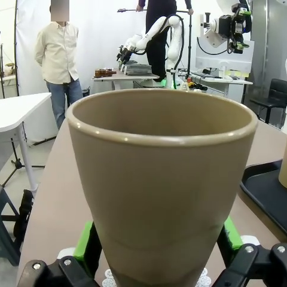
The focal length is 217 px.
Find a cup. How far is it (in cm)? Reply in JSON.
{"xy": [161, 173], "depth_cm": 5.8}
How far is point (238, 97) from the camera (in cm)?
350.3
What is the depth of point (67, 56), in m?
1.883
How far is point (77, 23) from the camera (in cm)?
222.4
